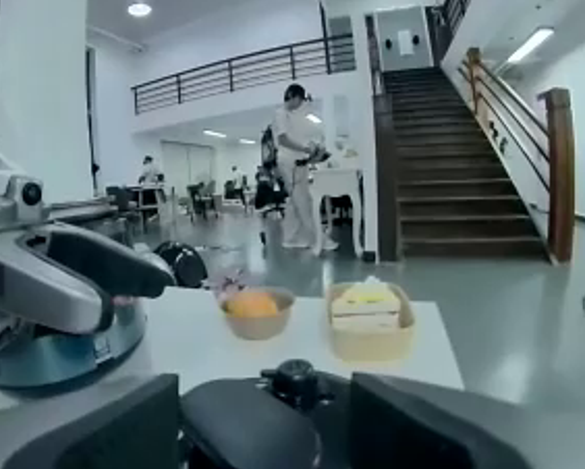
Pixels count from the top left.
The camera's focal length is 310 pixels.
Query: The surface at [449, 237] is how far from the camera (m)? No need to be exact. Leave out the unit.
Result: 2.6
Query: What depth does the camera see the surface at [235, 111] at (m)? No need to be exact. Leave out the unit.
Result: 6.5
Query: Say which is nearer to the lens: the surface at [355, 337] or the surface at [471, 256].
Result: surface at [355, 337]
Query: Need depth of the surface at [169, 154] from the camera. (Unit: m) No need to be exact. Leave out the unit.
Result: 6.6
